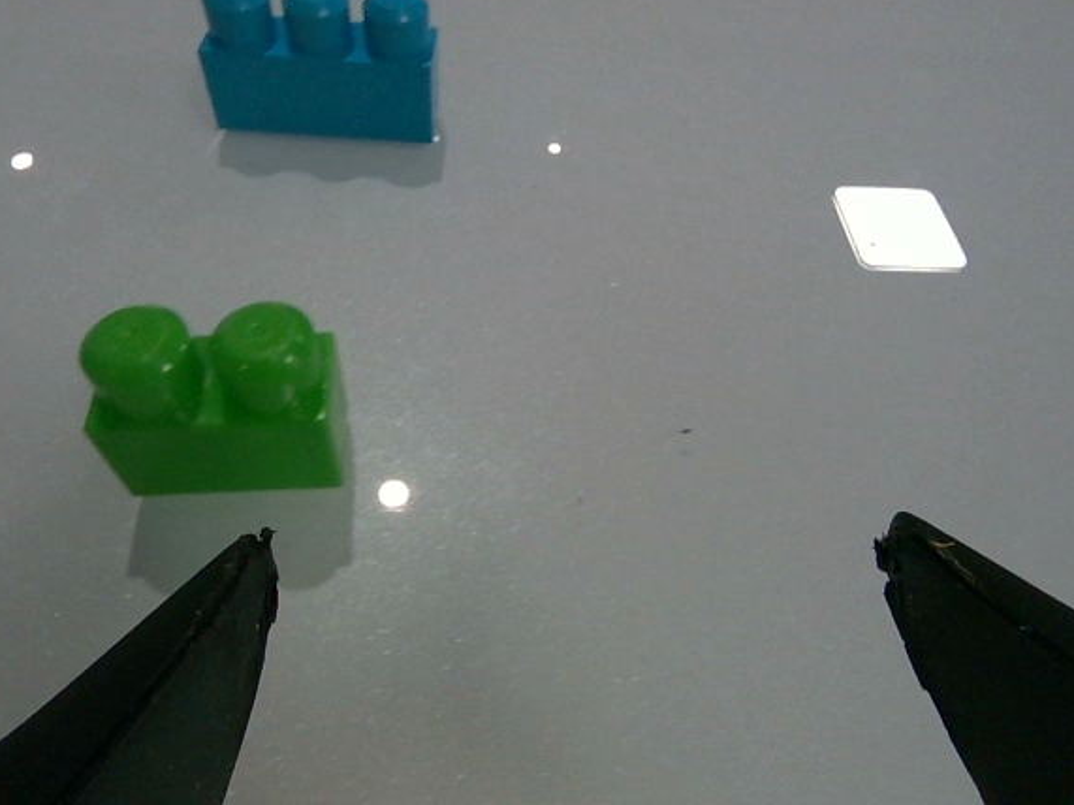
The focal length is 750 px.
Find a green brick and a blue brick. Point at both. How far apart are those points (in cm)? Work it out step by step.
Green brick: pixel (219, 399), depth ≈ 19.8 cm
Blue brick: pixel (318, 61), depth ≈ 30.6 cm
Difference across the image ≈ 13.3 cm
Depth difference = 30.6 - 19.8 = 10.8 cm
Distance = √(difference across the image² + depth difference²) = √(13.3² + 10.8²) = 17.1 cm
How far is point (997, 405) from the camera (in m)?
0.27
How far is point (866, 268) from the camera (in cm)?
31.1
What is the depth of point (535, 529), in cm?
23.0
